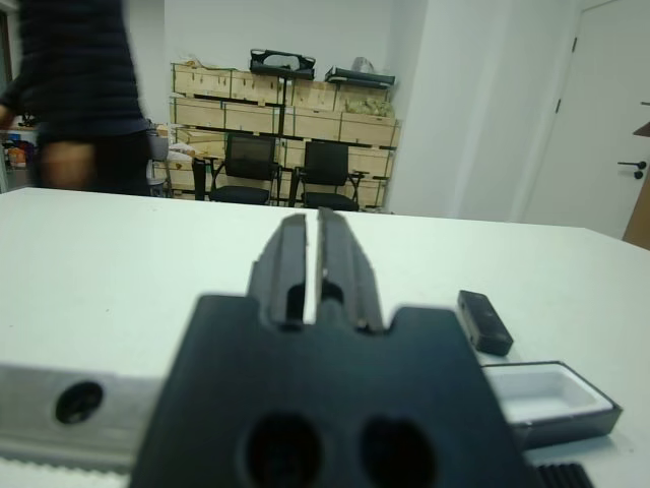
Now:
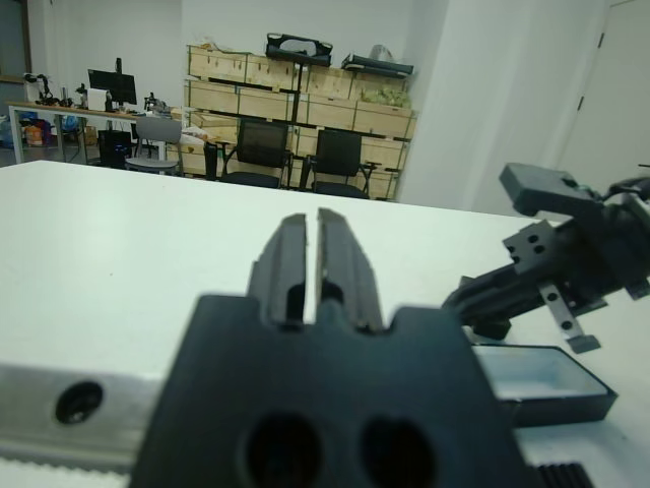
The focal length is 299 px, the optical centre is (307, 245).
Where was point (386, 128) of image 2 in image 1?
[372, 138]
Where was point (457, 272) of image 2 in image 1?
[454, 285]
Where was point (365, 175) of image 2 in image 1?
[353, 184]
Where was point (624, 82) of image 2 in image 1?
[599, 84]
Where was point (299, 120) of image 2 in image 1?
[285, 133]
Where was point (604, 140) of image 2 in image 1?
[583, 141]
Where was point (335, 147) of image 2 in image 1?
[323, 158]
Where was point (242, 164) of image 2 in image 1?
[231, 178]
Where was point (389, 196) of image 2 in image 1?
[378, 204]
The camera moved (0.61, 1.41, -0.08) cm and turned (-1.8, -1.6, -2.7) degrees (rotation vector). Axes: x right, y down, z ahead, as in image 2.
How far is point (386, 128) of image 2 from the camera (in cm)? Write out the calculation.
Match in image 1: (372, 138)
Lens distortion: small
Corrected for the turn = (372, 138) rotated by (1.8, 1.6, 2.7) degrees = (387, 130)
Shift in y = 130 − 128 = 2 px, too small to triangulate
Estimated depth ≈ 292.7 cm
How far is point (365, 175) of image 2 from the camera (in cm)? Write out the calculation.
Match in image 1: (353, 184)
Lens distortion: small
Corrected for the turn = (353, 184) rotated by (1.8, 1.6, 2.7) degrees = (365, 176)
Shift in y = 176 − 175 = 1 px, too small to triangulate
Estimated depth ≈ 292.9 cm
